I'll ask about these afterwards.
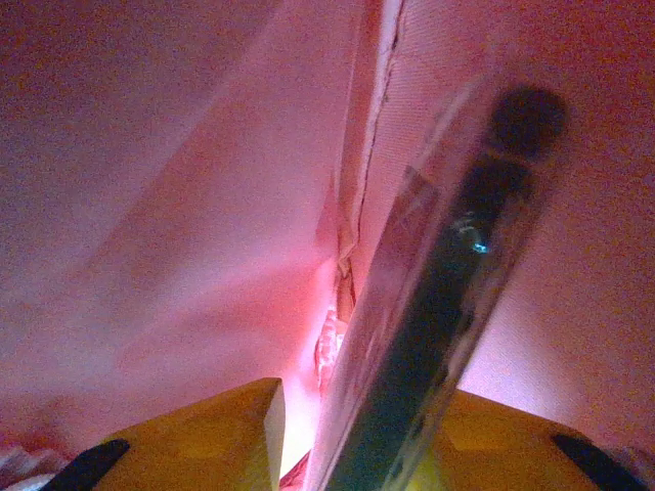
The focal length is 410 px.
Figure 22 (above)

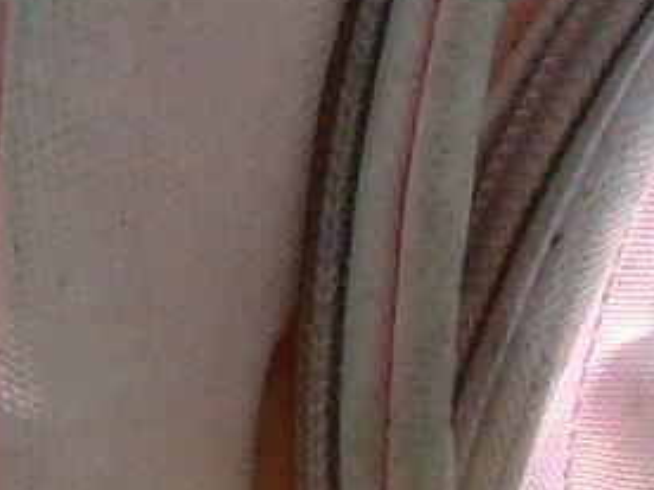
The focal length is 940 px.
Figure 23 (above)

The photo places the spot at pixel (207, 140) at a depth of 3 inches.
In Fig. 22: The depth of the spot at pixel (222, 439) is 3 inches.
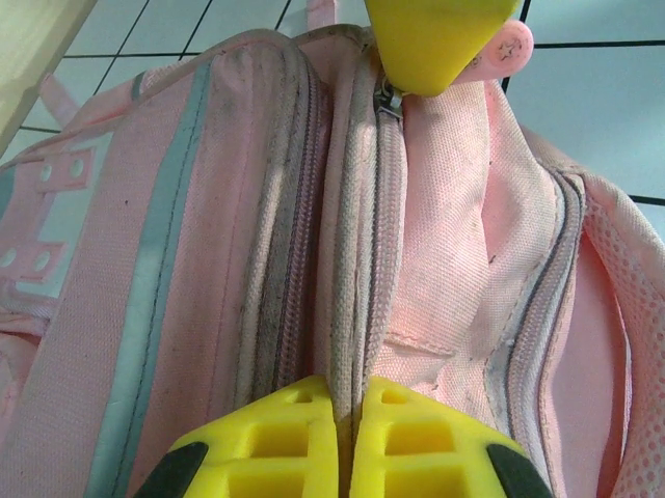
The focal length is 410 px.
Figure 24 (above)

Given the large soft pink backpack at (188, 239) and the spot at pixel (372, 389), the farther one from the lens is the large soft pink backpack at (188, 239).
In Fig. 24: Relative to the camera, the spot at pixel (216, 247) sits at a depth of 5 inches.
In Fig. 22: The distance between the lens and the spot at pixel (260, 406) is 3 inches.
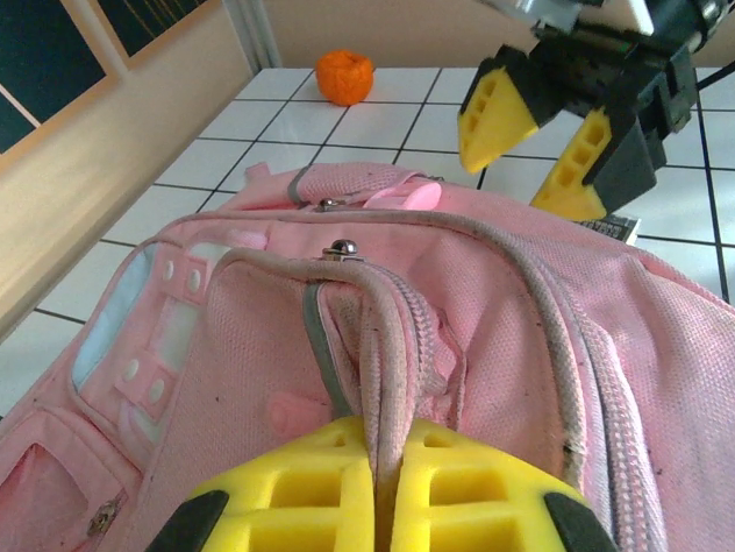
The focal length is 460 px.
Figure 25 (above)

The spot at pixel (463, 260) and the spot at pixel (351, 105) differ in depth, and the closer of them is the spot at pixel (463, 260).
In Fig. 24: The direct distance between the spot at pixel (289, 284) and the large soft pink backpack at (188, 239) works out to 2 inches.
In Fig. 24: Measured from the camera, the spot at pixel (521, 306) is 5 inches away.
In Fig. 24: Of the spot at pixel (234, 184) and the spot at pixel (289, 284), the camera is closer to the spot at pixel (289, 284).
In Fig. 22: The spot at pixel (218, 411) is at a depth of 3 inches.
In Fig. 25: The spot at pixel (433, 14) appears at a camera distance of 25 inches.
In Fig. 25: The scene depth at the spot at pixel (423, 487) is 3 inches.
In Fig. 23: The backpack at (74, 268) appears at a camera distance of 3 inches.
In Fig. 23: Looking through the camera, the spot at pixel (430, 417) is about 3 inches away.
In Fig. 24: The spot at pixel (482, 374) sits 5 inches from the camera.
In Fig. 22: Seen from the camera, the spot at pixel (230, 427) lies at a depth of 3 inches.
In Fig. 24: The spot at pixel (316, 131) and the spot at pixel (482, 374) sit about 4 inches from each other.
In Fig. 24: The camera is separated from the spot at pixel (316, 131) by 4 inches.
